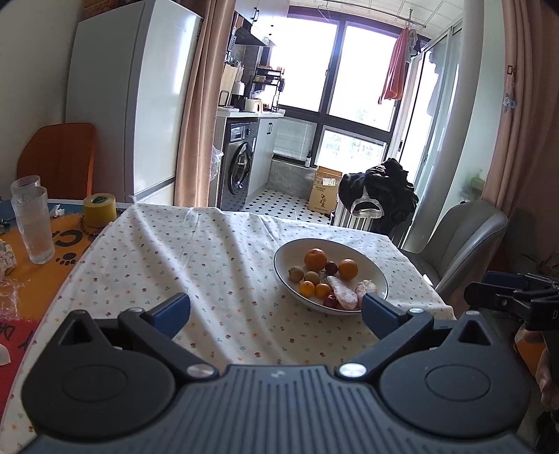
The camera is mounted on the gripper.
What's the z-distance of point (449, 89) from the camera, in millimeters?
roughly 1150 mm
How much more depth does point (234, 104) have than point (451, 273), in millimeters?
roughly 1128 mm
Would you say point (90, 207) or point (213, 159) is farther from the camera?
point (213, 159)
